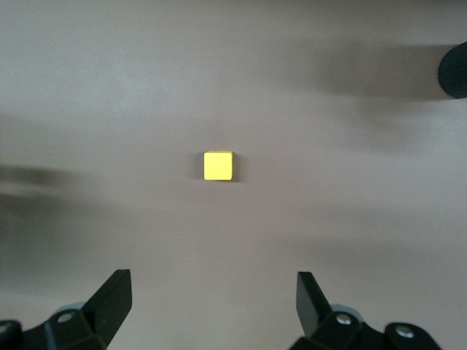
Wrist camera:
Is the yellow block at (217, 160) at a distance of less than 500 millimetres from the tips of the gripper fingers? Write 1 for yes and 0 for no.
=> 1
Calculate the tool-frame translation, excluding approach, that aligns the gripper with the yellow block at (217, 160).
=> left: 17 millimetres, up: 47 millimetres
